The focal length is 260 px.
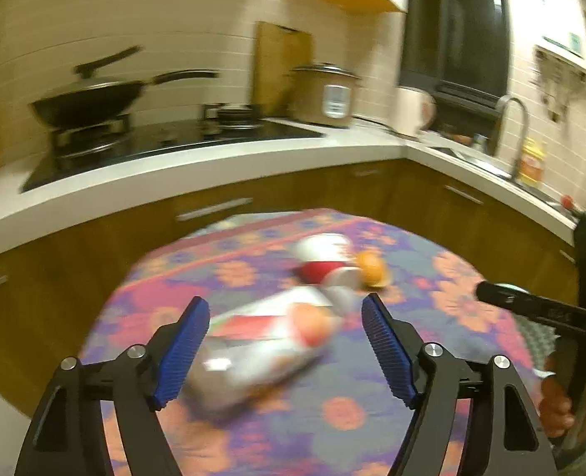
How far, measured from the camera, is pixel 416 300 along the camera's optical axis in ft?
1.07

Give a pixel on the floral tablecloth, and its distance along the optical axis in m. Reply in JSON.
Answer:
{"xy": [328, 413], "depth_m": 0.195}

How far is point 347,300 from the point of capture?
273 mm

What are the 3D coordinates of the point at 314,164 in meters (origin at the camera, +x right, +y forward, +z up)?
(0.051, 0.577, 0.170)

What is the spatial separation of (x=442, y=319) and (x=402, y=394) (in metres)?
0.29

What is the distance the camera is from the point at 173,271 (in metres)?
0.33

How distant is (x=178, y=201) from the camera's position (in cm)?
40.0

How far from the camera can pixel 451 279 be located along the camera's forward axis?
36.5cm

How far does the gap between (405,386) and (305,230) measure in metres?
0.39

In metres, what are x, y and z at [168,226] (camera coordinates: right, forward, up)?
(-0.214, 0.407, 0.019)

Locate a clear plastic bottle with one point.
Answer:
(262,346)

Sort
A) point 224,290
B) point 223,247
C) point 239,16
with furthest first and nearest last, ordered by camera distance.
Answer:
point 239,16 > point 223,247 > point 224,290

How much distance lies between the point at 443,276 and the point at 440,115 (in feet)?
4.25

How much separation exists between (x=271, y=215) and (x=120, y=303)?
1.017 feet

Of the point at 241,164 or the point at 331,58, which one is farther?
the point at 331,58

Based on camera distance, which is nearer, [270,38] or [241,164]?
[241,164]

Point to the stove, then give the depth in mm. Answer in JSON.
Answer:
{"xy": [154, 140], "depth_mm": 461}

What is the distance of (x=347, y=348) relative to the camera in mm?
259

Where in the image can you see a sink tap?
(524, 124)

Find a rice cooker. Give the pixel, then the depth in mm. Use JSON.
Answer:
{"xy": [323, 95], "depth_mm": 821}

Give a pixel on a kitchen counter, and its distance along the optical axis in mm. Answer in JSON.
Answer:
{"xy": [203, 175], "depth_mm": 405}

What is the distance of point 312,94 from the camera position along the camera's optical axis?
83.2 centimetres

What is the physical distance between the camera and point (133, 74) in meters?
0.62
